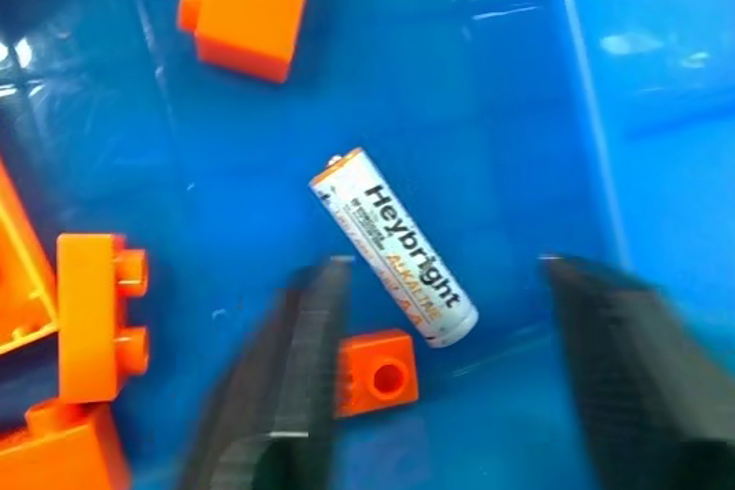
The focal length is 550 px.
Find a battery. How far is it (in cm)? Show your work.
Position in the image: (354, 192)
Edge pixels: (331, 162), (463, 337)
Size in the image = √((463 - 331)² + (337 - 162)²) = 219 px
Physical size ≈ 5.3 cm
Distance = focal length · physical size / size in the image = 550 · 5.3 / 219 = 13.3 cm
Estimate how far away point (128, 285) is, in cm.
11.3
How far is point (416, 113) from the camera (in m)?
0.140
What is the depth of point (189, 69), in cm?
12.5
